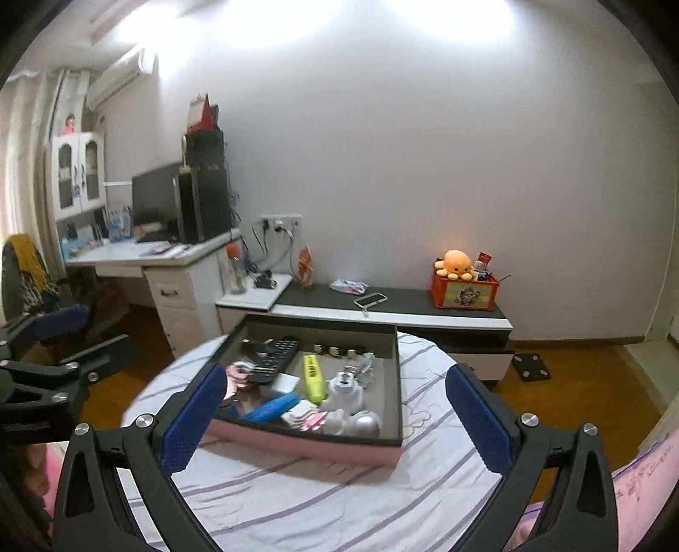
Q: Which is closer to the camera if you compare the spot at (514, 310) and the spot at (169, 245)?
A: It looks like the spot at (169, 245) is nearer.
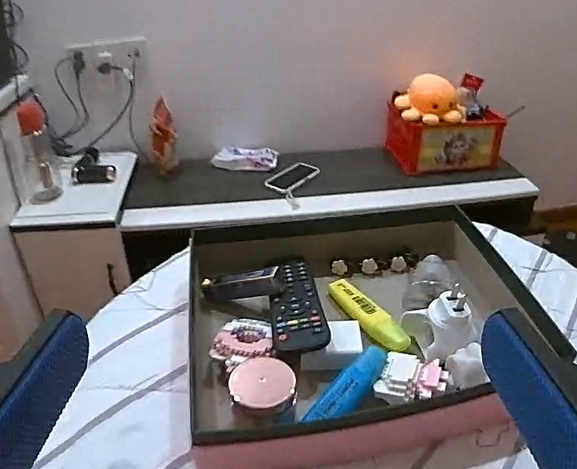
Q: Which is closer to the camera if you compare the spot at (76, 22) and the spot at (541, 361)?
A: It looks like the spot at (541, 361) is nearer.
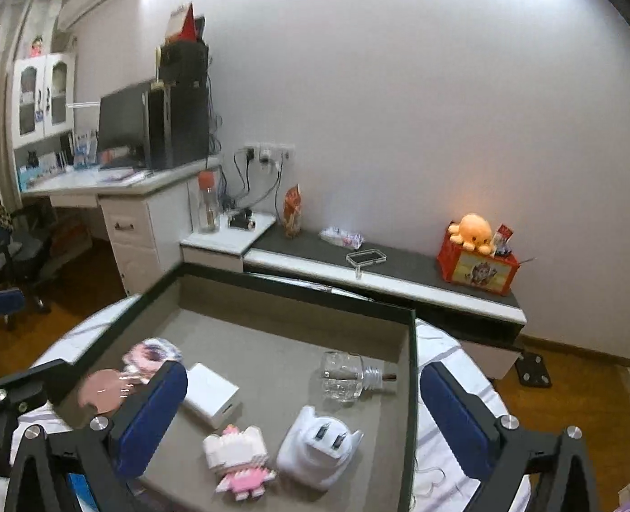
Q: Which is closer to the camera if you compare the spot at (314, 219) and the spot at (119, 335)?
A: It looks like the spot at (119, 335) is nearer.
